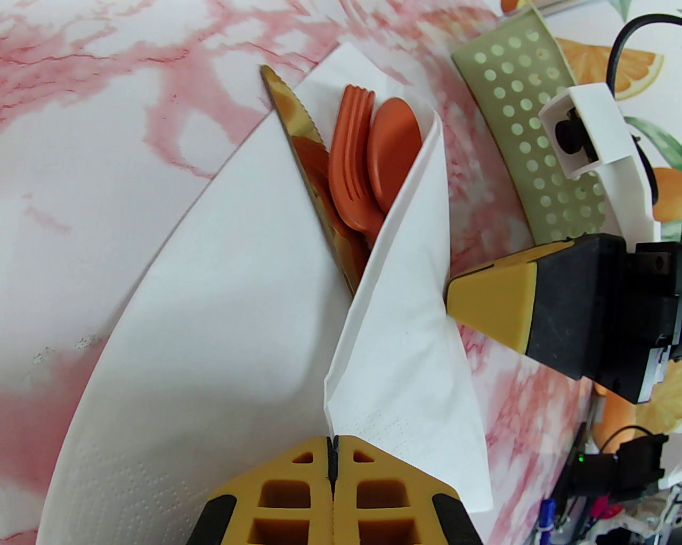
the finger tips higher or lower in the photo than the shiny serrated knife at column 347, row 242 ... lower
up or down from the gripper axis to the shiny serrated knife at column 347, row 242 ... up
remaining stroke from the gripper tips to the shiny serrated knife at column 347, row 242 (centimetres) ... 4.5
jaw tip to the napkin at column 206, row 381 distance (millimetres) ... 34
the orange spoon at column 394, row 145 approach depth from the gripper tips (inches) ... 2.8
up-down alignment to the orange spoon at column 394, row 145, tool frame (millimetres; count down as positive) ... -68
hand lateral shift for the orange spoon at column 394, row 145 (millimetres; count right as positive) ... 31
